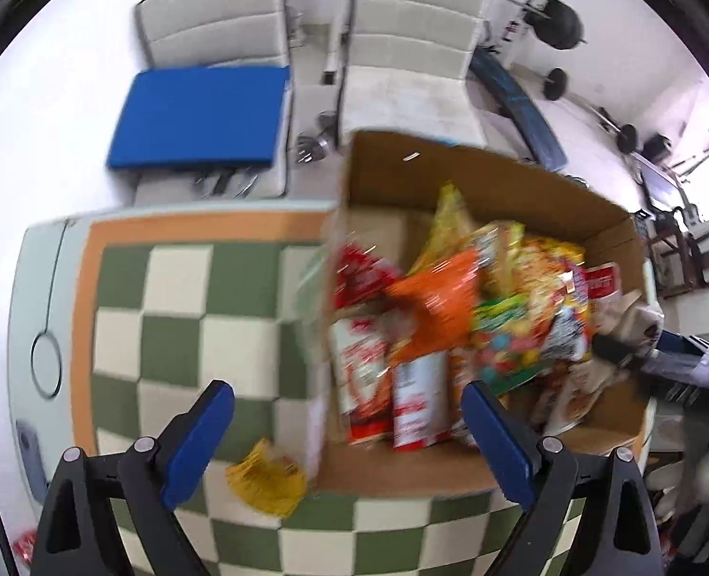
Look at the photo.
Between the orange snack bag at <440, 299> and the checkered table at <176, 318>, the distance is 25.0 cm.
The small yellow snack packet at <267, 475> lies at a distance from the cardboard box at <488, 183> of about 32.7 cm.
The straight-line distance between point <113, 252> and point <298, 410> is 28.9 cm.
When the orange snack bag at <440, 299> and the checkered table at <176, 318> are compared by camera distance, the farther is the checkered table.
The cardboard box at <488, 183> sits 23.6 cm from the camera.
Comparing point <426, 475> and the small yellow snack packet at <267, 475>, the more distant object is the small yellow snack packet at <267, 475>.
